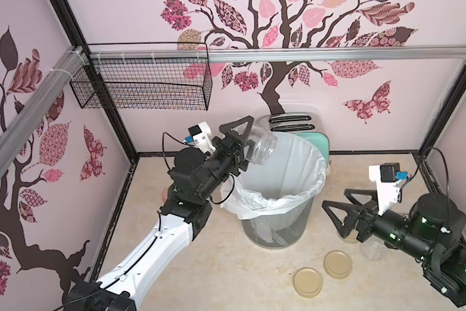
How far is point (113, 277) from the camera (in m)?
0.453
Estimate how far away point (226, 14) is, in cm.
87.0
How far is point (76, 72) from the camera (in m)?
0.854
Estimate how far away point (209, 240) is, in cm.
99.3
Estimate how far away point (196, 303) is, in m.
0.877
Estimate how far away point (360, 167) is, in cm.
118.9
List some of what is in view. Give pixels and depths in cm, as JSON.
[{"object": "black wire basket", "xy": [134, 75], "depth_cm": 96.2}]
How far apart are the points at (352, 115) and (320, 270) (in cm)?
59.4
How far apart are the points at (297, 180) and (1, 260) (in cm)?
73.7
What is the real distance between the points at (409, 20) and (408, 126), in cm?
43.4
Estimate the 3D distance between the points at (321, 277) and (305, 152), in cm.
37.0
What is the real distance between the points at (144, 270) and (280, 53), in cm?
74.8
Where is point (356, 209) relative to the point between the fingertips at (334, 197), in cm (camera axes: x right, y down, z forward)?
1.7, 1.6, -10.0
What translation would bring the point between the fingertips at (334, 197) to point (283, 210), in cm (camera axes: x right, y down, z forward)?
-10.0, 3.9, 11.8
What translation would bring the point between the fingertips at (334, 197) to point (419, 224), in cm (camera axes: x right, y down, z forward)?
10.1, 3.5, -15.5
